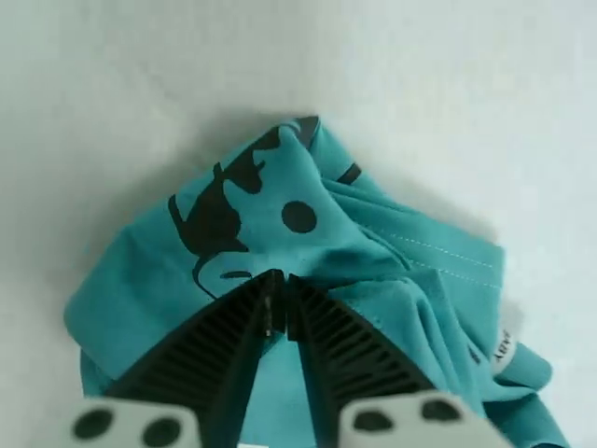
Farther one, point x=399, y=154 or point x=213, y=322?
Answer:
Point x=399, y=154.
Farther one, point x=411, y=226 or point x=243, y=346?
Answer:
Point x=411, y=226.
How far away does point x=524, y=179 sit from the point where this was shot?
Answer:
6.3 in.
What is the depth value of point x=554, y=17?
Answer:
5.8 in.
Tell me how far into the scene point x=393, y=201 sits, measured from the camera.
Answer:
5.9 in.
